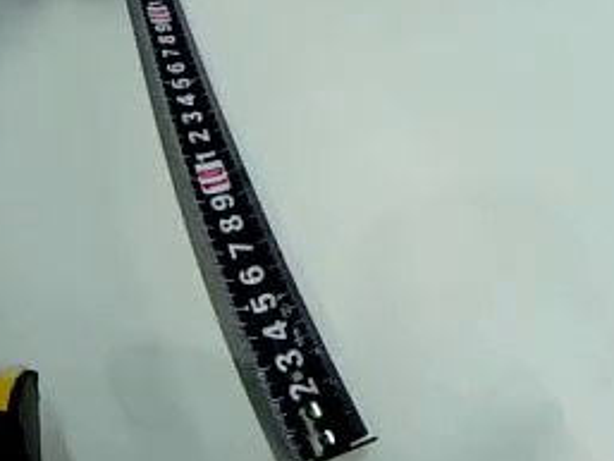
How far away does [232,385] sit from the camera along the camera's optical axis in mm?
163

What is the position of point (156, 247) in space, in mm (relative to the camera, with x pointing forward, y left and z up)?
(184, 56, -7)

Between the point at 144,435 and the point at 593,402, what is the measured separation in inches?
6.03

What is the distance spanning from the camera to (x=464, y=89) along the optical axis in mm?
211

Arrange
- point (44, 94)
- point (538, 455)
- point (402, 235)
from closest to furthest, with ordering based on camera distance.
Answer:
point (538, 455) → point (402, 235) → point (44, 94)

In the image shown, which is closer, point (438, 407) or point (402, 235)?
point (438, 407)

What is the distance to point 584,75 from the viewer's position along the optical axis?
0.213m

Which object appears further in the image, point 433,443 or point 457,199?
point 457,199

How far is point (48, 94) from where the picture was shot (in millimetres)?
217

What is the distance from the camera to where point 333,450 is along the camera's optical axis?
0.139 metres

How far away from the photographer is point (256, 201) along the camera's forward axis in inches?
7.02

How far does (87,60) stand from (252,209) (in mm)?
126

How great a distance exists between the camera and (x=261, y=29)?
22.9cm

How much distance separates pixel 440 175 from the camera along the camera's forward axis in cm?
19.3

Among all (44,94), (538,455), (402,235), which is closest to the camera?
(538,455)

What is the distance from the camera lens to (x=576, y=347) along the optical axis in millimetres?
162

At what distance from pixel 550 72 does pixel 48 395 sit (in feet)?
0.833

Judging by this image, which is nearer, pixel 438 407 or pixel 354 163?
pixel 438 407

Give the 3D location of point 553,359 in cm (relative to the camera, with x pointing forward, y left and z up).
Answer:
(16.1, -8.5, -4.9)

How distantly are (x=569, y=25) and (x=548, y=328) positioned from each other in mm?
166

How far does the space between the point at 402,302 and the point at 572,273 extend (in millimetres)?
67

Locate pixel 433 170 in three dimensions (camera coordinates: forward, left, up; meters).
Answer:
(0.194, -0.050, 0.023)

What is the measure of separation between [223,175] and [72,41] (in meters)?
0.128
